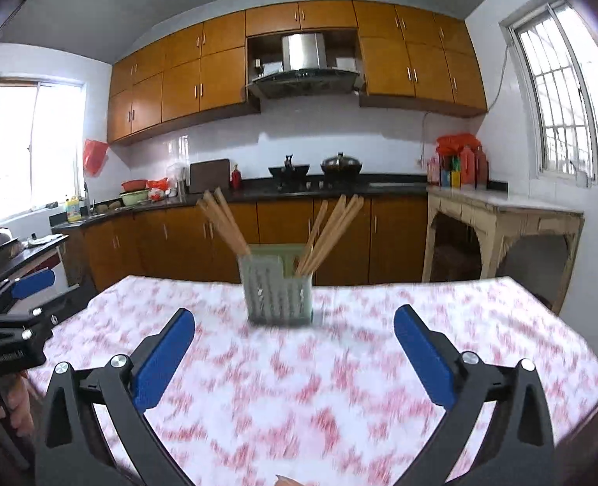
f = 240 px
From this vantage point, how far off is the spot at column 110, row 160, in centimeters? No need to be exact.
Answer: 186 centimeters
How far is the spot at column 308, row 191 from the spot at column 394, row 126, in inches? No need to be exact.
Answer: 42 inches
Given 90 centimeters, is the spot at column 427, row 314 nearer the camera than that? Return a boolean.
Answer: true
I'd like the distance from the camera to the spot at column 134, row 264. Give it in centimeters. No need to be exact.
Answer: 171 centimeters
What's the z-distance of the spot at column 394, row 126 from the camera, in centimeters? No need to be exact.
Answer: 183 centimeters
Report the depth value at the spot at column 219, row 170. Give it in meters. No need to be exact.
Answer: 2.05 meters
